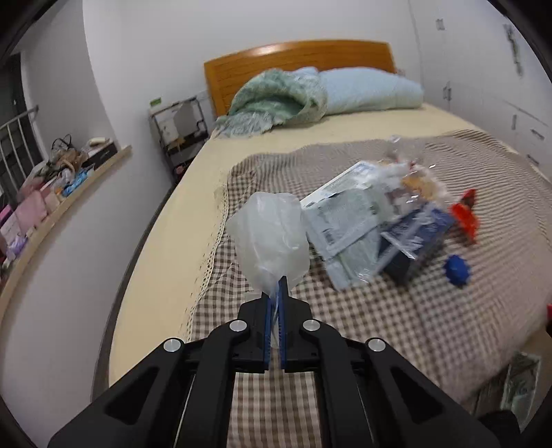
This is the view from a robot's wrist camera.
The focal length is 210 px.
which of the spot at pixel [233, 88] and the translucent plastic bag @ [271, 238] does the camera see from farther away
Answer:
the spot at pixel [233, 88]
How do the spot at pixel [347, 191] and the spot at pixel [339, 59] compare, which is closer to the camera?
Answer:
the spot at pixel [347, 191]
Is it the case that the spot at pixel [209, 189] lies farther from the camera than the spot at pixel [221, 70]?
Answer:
no
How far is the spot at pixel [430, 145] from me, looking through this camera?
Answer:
roughly 23.3 in
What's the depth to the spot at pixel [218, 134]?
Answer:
roughly 43.9 in
